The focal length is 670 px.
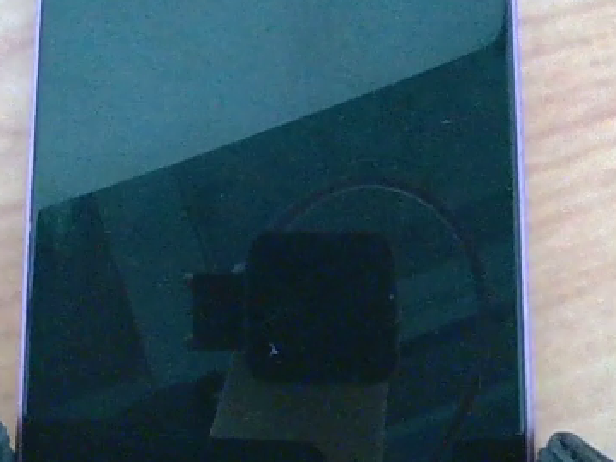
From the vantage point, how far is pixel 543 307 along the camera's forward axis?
0.344 feet

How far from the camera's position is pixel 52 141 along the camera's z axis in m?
0.095

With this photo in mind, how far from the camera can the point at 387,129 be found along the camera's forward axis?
97 mm

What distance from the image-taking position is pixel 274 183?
9.5cm

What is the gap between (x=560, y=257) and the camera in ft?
0.348

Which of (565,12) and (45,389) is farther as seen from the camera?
(565,12)

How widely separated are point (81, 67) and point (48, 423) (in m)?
0.051

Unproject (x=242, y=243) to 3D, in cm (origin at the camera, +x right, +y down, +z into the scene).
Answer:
(-0.9, 0.2, 9.4)

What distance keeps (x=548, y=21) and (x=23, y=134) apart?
0.287 feet

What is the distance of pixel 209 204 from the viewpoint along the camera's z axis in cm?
9.5

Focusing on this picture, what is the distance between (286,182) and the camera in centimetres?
9.5

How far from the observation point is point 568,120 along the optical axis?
4.31 inches

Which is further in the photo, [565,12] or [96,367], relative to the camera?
[565,12]

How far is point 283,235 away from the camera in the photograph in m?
0.094

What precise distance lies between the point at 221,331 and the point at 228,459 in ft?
0.057

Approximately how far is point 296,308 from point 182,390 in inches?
0.76

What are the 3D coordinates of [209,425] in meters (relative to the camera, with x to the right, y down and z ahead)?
(-0.014, 0.027, 0.091)

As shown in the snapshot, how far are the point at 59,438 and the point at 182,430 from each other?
0.017m

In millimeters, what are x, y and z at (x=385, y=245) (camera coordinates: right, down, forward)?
(11, 2, 95)

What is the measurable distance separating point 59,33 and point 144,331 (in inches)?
1.80
